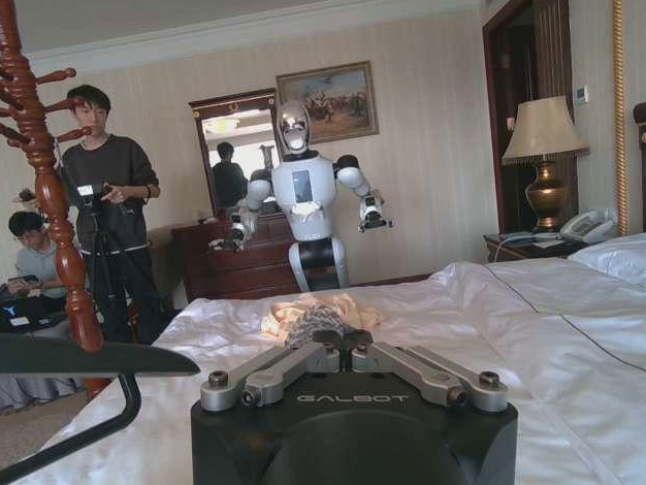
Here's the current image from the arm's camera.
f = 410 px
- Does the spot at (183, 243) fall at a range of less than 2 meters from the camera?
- no
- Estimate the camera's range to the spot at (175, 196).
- about 3.7 meters
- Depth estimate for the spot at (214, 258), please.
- about 3.2 meters
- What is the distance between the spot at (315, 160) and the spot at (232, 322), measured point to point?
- about 0.8 meters
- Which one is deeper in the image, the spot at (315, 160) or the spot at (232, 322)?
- the spot at (315, 160)
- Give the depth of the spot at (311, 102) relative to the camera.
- about 3.5 meters
